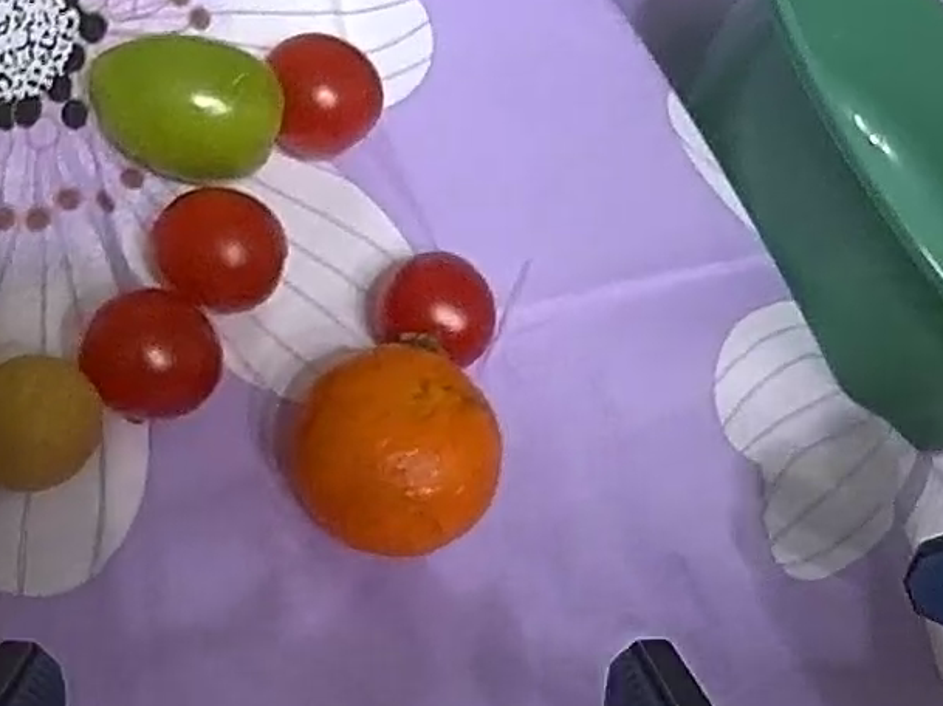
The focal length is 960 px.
Input: Scanning upward from the bottom edge of the image, which of the yellow-green fruit seen at (x=27, y=428) or the green fruit seen at (x=191, y=107) do you hit last?
Output: the green fruit
Input: In the camera image, is it false that the yellow-green fruit seen at (x=27, y=428) isn't on the red tomato seen at (x=216, y=240)'s right?
Output: no
Input: Suppose the photo fades out column by column, beginning on the right. Is the yellow-green fruit seen at (x=27, y=428) gone before the middle of the picture?
Output: no
Input: Making a two-panel strip of the orange seen at (x=397, y=449) and the red tomato seen at (x=216, y=240) arranged as they are in the photo, which panel goes on the left, the orange seen at (x=397, y=449) or the red tomato seen at (x=216, y=240)?
Output: the red tomato
Input: If the green fruit seen at (x=191, y=107) were slid sideways to the nearer side edge of the photo, which edge would it reach, right or left?
Output: left
Input: If the green fruit seen at (x=191, y=107) stays put and the orange seen at (x=397, y=449) is nudged so they separate, which way is the orange seen at (x=397, y=449) nudged, right or left, as the camera sees it?
Output: right
